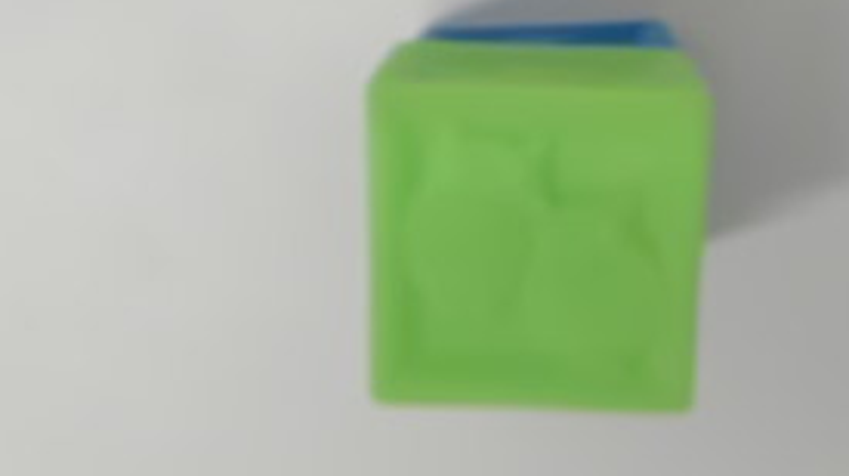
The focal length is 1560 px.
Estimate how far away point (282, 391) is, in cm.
36.7
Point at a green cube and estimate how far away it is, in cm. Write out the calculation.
Location: (535, 174)
Edges: (371, 219), (701, 230)
Span in pixels = sqrt((701 - 371)**2 + (230 - 219)**2) = 330 px
Physical span ~ 5.3 cm
Depth = focal length * physical span / span in pixels = 1560 * 5.3 / 330 = 25.1 cm
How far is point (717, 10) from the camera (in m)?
0.341
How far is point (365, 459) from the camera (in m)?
0.372
